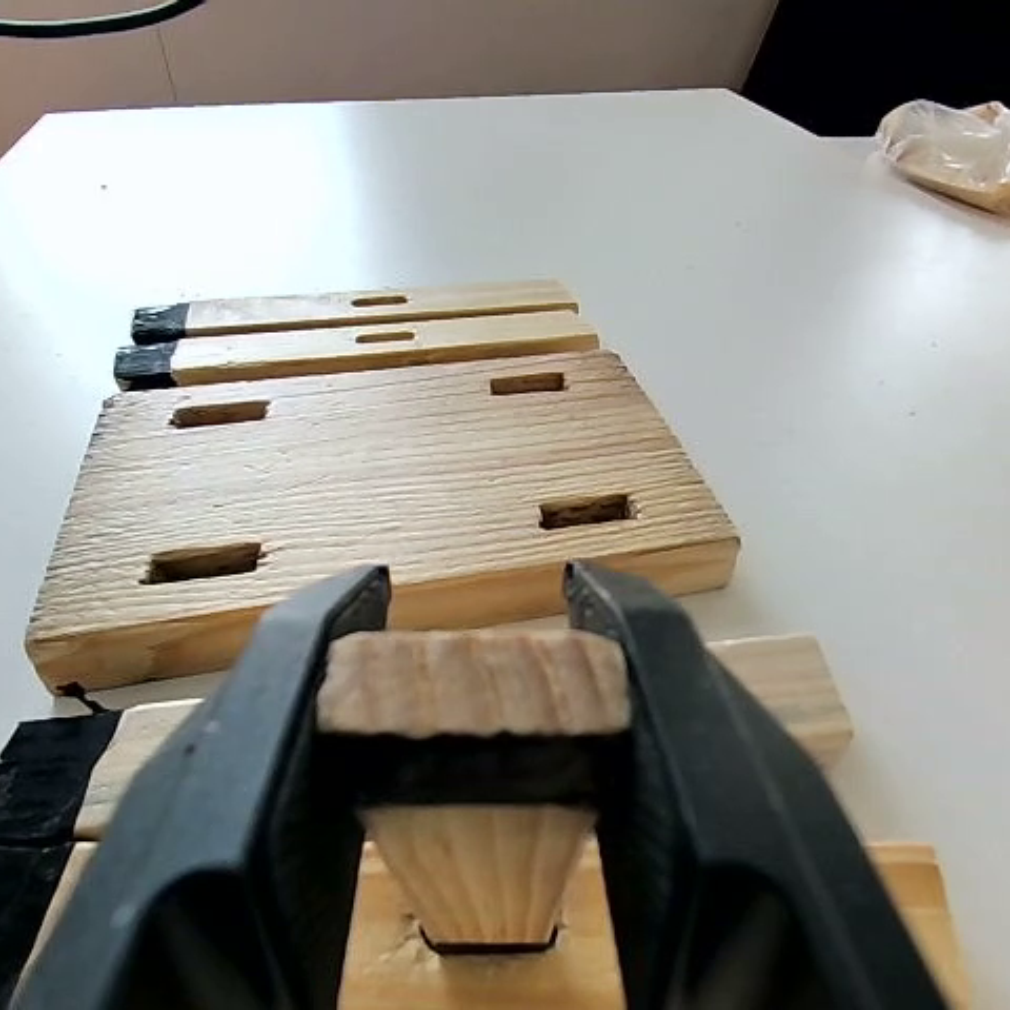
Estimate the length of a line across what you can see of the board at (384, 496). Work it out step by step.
True size ≈ 20.6 cm
Endpoints: (56, 550), (679, 448)
Size in the image = √((679 − 56)² + (550 − 448)²) = 631 px
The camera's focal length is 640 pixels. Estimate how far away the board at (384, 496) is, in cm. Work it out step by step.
Depth = focal length × true size ÷ size in the image = 640 × 20.6 ÷ 631 = 20.9 cm
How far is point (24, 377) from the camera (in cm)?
30.4
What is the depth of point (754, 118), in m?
0.627
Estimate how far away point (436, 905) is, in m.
0.092
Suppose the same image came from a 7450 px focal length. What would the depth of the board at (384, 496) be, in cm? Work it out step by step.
Depth = focal length × true size ÷ size in the image = 7450 × 20.6 ÷ 631 = 243.2 cm
